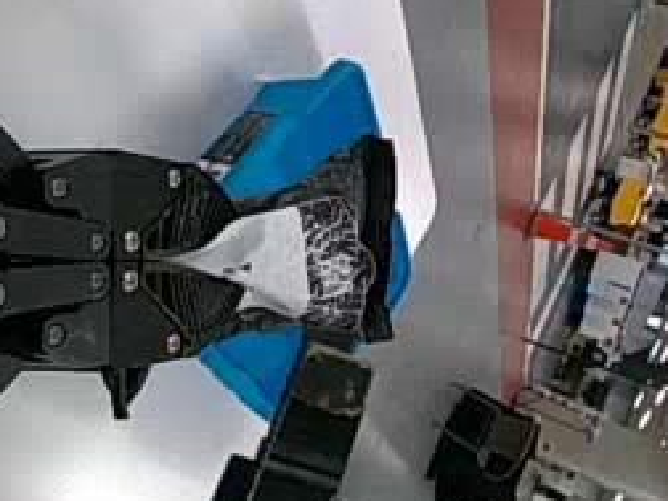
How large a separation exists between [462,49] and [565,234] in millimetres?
2797

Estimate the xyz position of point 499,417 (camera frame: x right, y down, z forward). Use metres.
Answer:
(1.320, 1.336, 4.400)

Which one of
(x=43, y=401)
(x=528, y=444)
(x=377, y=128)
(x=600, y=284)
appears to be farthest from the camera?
(x=600, y=284)

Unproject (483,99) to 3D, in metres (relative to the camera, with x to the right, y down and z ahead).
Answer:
(0.842, -0.848, 3.137)

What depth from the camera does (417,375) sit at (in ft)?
12.18

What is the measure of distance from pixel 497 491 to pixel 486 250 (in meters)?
1.94

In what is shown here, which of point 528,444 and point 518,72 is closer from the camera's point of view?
point 518,72

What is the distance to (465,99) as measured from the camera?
289.2 cm

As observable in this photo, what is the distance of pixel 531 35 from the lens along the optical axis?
11.221 ft

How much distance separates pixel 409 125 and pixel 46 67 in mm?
450

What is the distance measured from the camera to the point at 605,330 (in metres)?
7.56

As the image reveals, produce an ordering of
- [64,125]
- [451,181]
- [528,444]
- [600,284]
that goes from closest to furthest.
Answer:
[64,125], [451,181], [528,444], [600,284]

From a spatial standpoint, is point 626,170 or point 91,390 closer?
point 91,390

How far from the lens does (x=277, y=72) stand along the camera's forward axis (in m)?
0.48

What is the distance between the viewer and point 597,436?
22.638ft

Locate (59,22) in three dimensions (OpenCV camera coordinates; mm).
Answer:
(-144, -122, 333)

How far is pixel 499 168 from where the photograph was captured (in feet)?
12.34

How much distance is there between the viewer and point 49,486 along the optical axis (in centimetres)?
42.6

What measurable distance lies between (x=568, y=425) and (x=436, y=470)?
329.6 cm

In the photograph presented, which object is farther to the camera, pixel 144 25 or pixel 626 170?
pixel 626 170

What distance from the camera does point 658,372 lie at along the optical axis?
7.36 m

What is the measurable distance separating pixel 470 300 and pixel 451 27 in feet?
7.40
